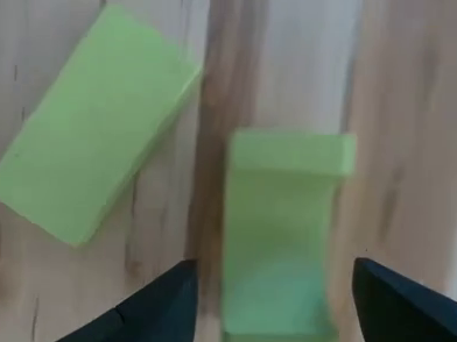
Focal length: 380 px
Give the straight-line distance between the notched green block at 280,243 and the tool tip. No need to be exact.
10mm.

